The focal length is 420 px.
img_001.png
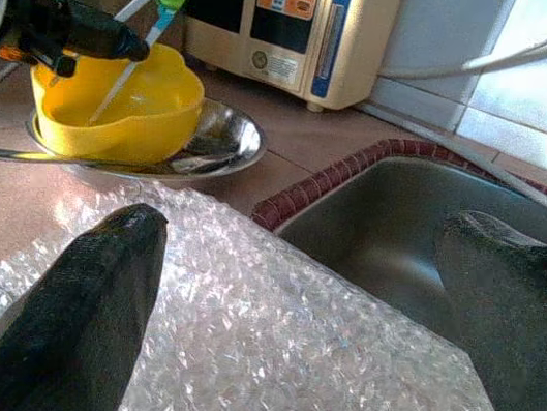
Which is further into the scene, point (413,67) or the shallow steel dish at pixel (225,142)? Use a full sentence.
Comparing how far point (413,67) and the shallow steel dish at pixel (225,142) are from the camera, the farther is point (413,67).

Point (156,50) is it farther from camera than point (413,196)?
No.

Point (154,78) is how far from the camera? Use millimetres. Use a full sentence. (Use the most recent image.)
Point (154,78) appears at a camera distance of 308 millimeters.

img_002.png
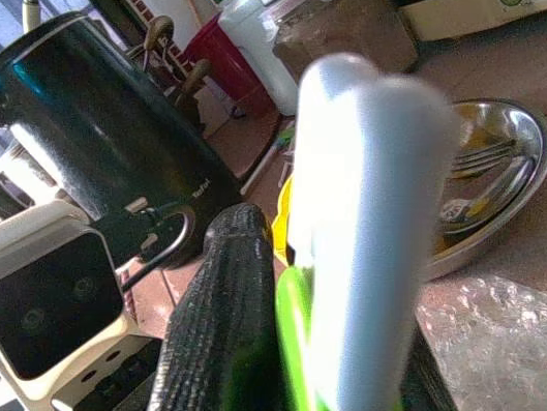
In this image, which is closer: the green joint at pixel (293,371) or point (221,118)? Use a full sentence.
Of point (221,118) and the green joint at pixel (293,371), the one nearer the lens is the green joint at pixel (293,371).

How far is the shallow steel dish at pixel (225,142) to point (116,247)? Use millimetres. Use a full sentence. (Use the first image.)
A string stretched from the shallow steel dish at pixel (225,142) to point (116,247) would measure 260 millimeters.

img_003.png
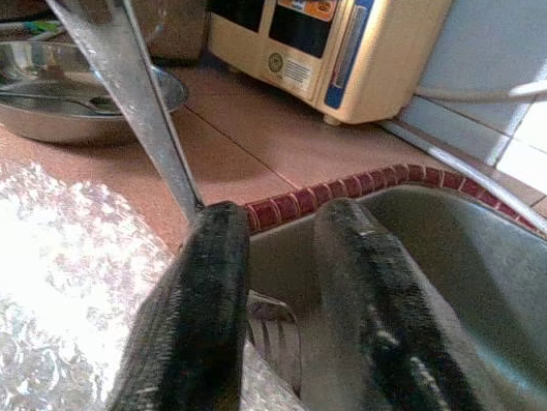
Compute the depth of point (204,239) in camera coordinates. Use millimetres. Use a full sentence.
Along the camera's viewing axis, point (204,239) is 78 millimeters out.

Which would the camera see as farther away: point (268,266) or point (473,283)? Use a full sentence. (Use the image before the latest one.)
Ranking point (268,266) and point (473,283) by depth, the farther comes out as point (473,283).

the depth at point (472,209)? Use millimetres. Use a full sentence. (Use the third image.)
From where the picture was taken, point (472,209) is about 384 millimeters away.

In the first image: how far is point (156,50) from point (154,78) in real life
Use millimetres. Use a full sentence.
Going straight from point (154,78) to point (156,50) covers 21 millimeters.

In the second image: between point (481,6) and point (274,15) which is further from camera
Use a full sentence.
For point (481,6) versus point (274,15), the deeper object is point (274,15).

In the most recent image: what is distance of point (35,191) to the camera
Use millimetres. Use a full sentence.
Looking through the camera, point (35,191) is about 157 millimeters away.

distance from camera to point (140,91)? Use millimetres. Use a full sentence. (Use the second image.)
The range from the camera to point (140,91) is 414 millimeters.

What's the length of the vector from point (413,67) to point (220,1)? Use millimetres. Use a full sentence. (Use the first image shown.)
Between point (413,67) and point (220,1), the distance is 250 millimeters.

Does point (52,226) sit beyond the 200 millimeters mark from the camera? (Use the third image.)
No.

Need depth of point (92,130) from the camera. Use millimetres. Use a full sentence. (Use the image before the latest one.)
The camera's distance to point (92,130) comes out to 395 millimeters.

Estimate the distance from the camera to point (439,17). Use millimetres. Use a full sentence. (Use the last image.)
Point (439,17) is at a depth of 413 millimeters.

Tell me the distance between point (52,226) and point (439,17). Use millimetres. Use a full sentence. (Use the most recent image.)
The segment joining point (52,226) and point (439,17) has a length of 409 millimeters.

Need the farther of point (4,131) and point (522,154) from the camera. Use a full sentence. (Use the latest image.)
Looking at point (4,131) and point (522,154), the one further back is point (522,154).

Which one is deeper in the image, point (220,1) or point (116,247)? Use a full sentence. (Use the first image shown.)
Measured from the camera, the farther of point (116,247) and point (220,1) is point (220,1).

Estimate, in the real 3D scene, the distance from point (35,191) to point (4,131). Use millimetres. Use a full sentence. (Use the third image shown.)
The 3D distance between point (35,191) and point (4,131) comes to 145 millimeters.

